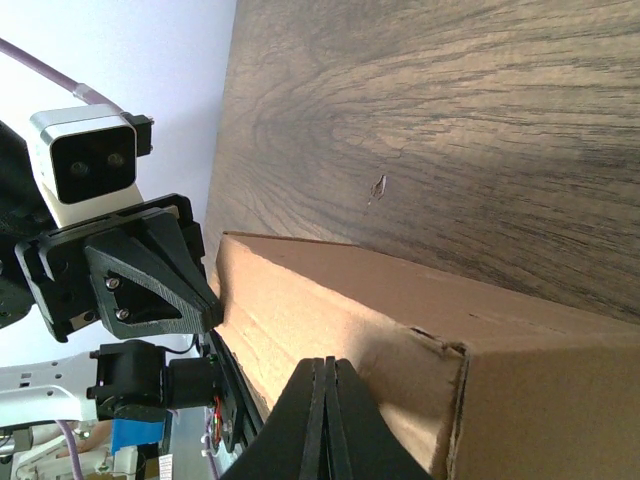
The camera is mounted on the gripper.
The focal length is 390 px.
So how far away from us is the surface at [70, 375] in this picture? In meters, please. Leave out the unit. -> 0.424
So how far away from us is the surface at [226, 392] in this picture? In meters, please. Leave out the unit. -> 0.473
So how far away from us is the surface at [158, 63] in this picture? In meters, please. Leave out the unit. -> 0.660
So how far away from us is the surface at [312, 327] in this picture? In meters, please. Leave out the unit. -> 0.119
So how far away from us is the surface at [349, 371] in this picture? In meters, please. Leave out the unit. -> 0.083
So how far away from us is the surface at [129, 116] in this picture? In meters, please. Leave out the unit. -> 0.209
